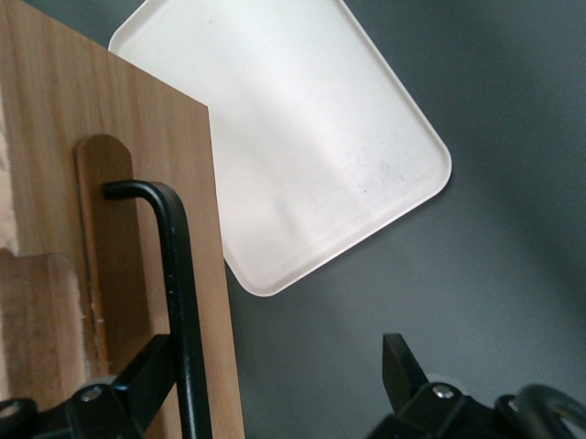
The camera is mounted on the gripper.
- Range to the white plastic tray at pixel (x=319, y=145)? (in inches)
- 15.4 in
